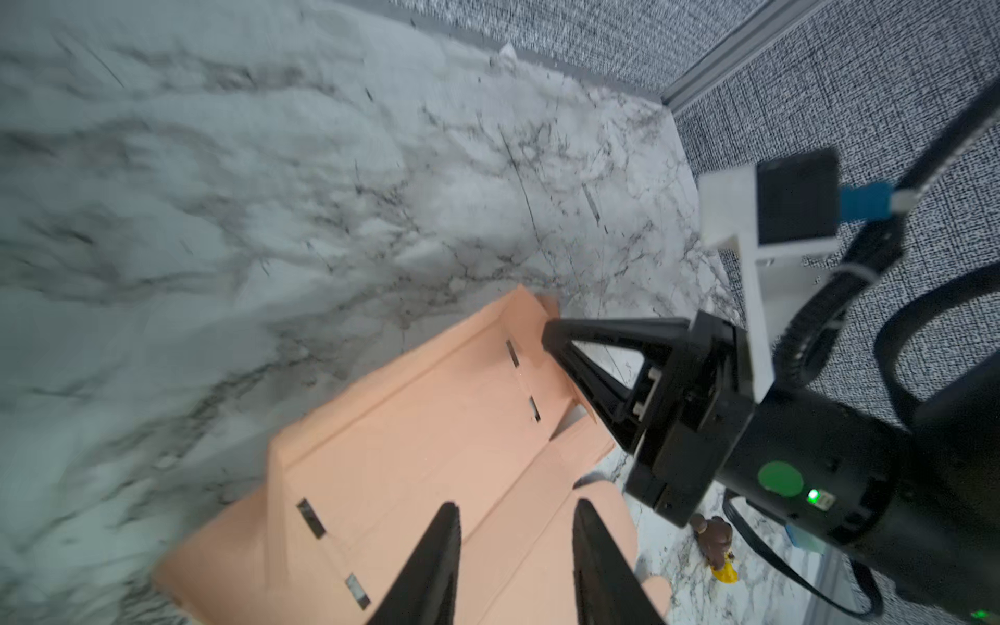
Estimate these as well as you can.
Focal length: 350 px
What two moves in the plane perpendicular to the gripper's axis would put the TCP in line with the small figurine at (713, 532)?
Right by 7.7 inches, down by 9.4 inches
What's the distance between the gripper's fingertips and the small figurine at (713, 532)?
Around 13.5 inches
